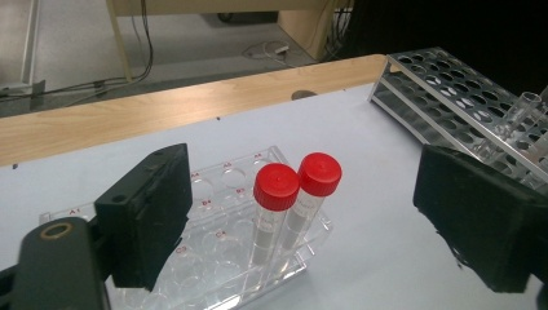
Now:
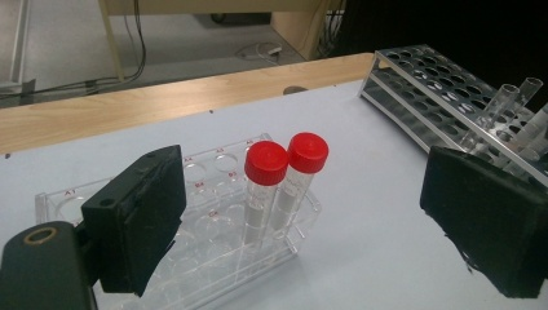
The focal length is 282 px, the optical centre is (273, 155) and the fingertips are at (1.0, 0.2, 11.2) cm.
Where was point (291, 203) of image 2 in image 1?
[301, 223]
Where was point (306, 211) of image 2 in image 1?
[317, 230]
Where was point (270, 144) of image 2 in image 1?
[280, 166]
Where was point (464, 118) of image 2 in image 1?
[478, 124]
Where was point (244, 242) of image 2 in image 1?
[252, 260]
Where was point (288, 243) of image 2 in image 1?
[298, 259]
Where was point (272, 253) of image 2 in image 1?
[281, 271]
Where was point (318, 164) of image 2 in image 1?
[330, 187]
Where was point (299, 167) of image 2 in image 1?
[310, 190]
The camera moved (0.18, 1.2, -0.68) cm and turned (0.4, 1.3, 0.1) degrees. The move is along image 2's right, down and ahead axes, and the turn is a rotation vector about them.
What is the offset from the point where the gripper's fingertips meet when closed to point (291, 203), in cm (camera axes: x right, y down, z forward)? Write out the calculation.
Same point in image 1: (301, 223)
Lens distortion: small
Without the rotation = (301, 223) rotated by (-0.4, -1.3, -0.1) degrees = (295, 225)
Shift in y = 225 - 203 = 22 px
Pixels from centre = 225 - 155 = 70 px
Depth = (focal length × move down - pixels from centre × move ahead) / shift = (282 × 1.2 - 70 × (-0.68)) / 22 = (338.4 - (-47.6)) / 22 = 386 / 22 = 17.5 cm
Right of the camera = (x - centre x) × depth / focal length = (291 - 273) × 17.5 / 282 = 1.1 cm
Down from the camera = (y - centre y) × depth / focal length = (203 - 155) × 17.5 / 282 = 3.0 cm
From the fingertips = (right, down, depth) - fingertips = (1.1, 3.0, 17.5) - (1.0, 0.2, 11.2) = (0.1, 2.8, 6.3) cm
Between the fingers? no
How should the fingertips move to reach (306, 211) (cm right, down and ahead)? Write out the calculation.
Same point in image 1: (317, 230)
Lens distortion: small
Without the rotation = (317, 230) rotated by (-0.4, -1.3, -0.1) degrees = (311, 232)
Shift in y = 232 - 211 = 21 px
Pixels from centre = 232 - 155 = 77 px
Depth = (focal length × move down - pixels from centre × move ahead) / shift = (282 × 1.2 - 77 × (-0.68)) / 21 = (338.4 - (-52.36)) / 21 = 390.76 / 21 = 18.6 cm
Right of the camera = (x - centre x) × depth / focal length = (306 - 273) × 18.6 / 282 = 2.2 cm
Down from the camera = (y - centre y) × depth / focal length = (211 - 155) × 18.6 / 282 = 3.7 cm
From the fingertips = (right, down, depth) - fingertips = (2.2, 3.7, 18.6) - (1.0, 0.2, 11.2) = (1.2, 3.5, 7.4) cm
Between the fingers? no
